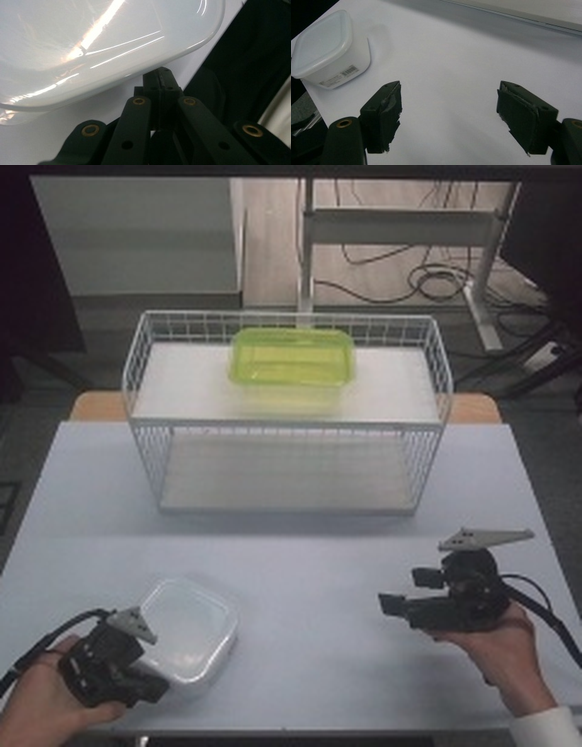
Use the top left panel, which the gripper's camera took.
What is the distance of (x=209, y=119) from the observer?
6.4cm

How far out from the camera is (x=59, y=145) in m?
0.112

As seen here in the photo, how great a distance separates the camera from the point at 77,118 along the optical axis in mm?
117

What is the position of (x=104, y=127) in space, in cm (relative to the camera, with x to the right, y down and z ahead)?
(-1.7, 1.9, 6.3)

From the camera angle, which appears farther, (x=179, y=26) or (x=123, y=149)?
(x=179, y=26)

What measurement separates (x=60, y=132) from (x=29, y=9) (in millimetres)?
96

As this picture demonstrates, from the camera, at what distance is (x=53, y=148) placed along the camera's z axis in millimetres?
111

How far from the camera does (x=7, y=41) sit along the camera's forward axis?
0.108m

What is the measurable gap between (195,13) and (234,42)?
6.3 cm

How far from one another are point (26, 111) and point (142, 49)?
97 mm

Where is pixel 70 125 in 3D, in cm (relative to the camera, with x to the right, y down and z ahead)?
(-5.8, 3.3, 11.5)

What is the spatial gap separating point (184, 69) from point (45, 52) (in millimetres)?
119

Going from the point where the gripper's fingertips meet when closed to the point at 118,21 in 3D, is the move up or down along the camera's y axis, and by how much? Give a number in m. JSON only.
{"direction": "up", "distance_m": 0.055}

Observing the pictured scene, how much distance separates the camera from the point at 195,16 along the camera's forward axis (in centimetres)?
14.9

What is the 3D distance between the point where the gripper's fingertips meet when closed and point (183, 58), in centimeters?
5.0

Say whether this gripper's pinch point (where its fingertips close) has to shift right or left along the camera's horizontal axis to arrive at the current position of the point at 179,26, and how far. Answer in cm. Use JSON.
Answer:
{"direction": "right", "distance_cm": 2.3}

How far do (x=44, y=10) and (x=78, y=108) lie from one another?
8.0 cm

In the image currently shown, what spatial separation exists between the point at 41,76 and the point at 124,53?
0.060 meters

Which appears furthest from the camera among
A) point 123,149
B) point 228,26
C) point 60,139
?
point 228,26

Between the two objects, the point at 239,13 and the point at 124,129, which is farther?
the point at 239,13

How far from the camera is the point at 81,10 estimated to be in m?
0.122

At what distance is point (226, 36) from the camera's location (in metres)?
0.165

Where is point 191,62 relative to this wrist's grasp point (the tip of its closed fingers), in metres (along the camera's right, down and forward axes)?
(0.036, -0.021, 0.035)

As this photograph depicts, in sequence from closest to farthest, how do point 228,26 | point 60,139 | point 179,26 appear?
point 60,139, point 179,26, point 228,26

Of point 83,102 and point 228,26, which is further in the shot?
point 228,26

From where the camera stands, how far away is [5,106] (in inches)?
3.50

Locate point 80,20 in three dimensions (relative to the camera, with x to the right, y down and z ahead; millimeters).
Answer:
(-54, -51, 122)
